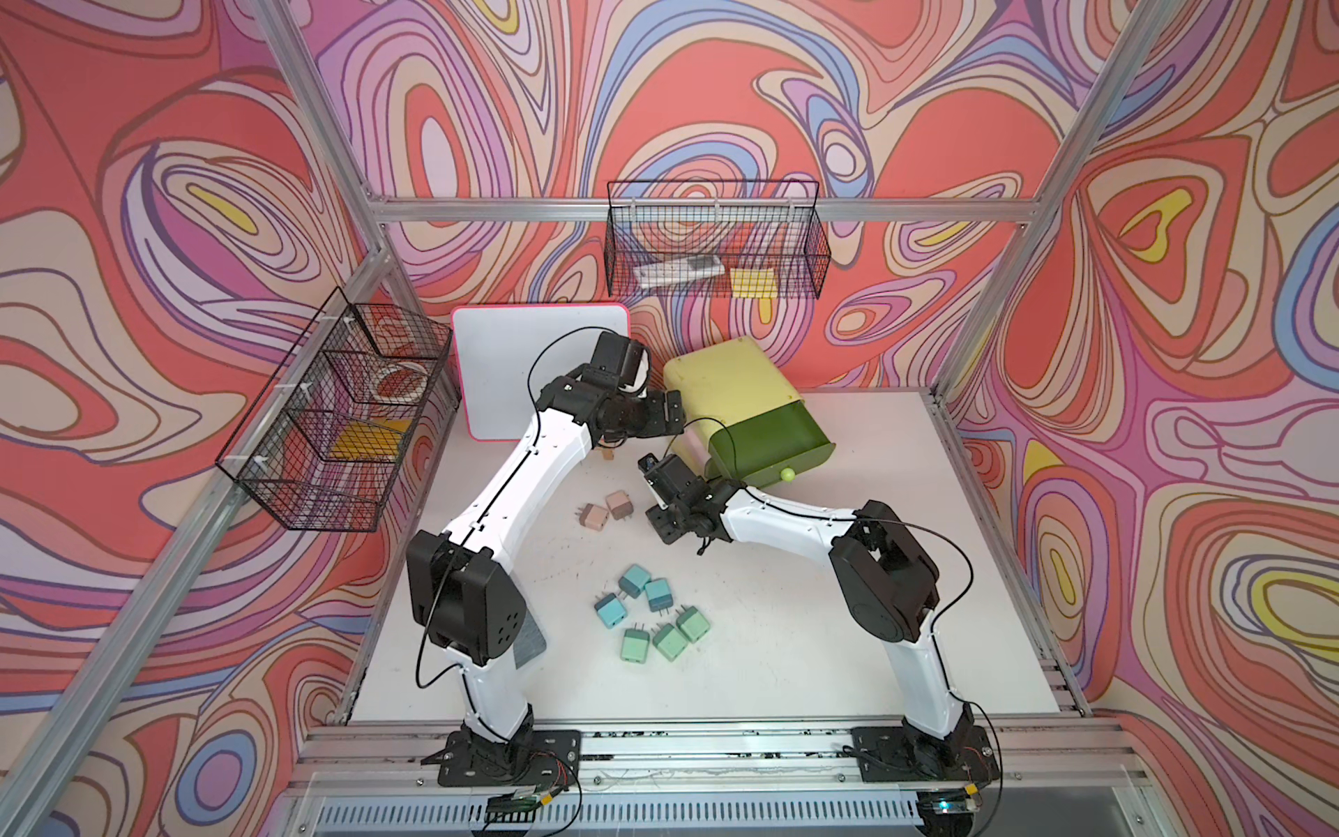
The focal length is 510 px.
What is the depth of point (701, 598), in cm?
90.5
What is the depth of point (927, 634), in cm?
57.0
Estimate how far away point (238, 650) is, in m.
0.659
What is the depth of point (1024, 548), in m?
0.982
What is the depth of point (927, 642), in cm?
57.0
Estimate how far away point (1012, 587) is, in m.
0.937
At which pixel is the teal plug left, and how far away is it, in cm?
(609, 607), 87.6 cm
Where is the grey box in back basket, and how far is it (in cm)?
(694, 266), 89.9 cm
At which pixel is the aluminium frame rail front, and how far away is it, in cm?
(383, 755), 76.5 cm
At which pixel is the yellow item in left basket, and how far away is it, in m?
(355, 440), 0.727 m
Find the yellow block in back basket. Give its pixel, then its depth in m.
(765, 279), 0.919 m
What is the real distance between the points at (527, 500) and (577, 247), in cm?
64.9
